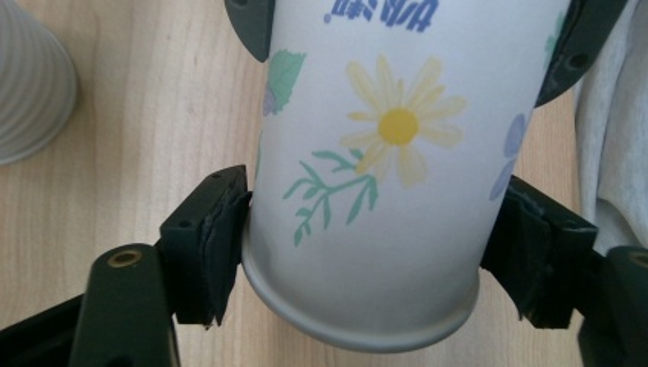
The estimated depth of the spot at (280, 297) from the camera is 7.7cm.
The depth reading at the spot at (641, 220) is 16.7cm.
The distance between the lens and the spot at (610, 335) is 5.5cm.
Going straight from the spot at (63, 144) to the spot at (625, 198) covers 27.7cm.
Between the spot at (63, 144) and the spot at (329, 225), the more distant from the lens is the spot at (63, 144).
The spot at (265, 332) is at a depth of 14.7cm.
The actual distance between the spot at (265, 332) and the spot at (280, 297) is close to 8.3cm.
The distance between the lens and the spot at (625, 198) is 17.1cm.
